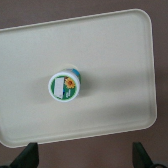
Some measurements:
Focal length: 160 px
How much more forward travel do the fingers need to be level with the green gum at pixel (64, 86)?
13.2 cm
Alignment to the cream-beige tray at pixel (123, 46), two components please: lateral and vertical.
6.8 cm right, 11.7 cm up
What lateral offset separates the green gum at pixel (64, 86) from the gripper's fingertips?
4.6 cm left
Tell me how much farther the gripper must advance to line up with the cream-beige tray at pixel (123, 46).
21.2 cm
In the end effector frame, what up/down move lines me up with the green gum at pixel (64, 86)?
3.9 cm up
